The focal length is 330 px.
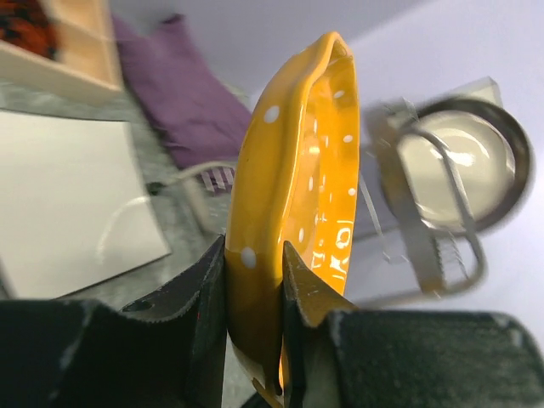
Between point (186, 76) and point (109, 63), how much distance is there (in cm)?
20.6

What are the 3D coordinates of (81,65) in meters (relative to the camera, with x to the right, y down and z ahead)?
(-0.269, -0.200, 0.467)

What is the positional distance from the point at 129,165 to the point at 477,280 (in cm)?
47.9

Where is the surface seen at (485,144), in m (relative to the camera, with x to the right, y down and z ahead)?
(0.338, -0.098, 0.519)

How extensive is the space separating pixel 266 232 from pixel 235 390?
0.552 m

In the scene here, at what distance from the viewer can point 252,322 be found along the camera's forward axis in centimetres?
11.0

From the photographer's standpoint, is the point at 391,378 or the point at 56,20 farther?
the point at 56,20

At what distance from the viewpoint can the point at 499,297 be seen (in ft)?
2.363

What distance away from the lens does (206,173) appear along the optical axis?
2.078ft

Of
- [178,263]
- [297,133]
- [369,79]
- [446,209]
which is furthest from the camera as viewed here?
[369,79]

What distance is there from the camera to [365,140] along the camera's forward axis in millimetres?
406

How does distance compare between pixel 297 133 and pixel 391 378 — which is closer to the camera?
pixel 391 378

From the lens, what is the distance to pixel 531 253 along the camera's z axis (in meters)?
0.692

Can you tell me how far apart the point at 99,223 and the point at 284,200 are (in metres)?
0.387

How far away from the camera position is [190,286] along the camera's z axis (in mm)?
90

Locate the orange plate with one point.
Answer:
[297, 171]

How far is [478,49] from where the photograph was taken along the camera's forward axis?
0.734 m

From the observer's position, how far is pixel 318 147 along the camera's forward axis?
0.720 ft
